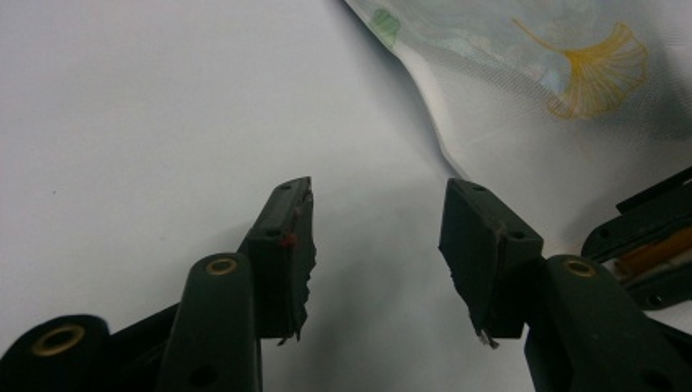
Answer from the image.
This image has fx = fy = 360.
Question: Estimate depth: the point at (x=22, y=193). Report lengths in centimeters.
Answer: 13.8cm, roughly.

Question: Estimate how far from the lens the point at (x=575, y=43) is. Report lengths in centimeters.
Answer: That's 17.0cm.

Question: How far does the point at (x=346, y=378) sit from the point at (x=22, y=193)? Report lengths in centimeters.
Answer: Just about 14.3cm.

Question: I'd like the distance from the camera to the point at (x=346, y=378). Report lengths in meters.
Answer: Depth: 0.115m.

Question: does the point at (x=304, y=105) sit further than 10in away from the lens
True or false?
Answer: False.

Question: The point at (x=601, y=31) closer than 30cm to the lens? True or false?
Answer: True.

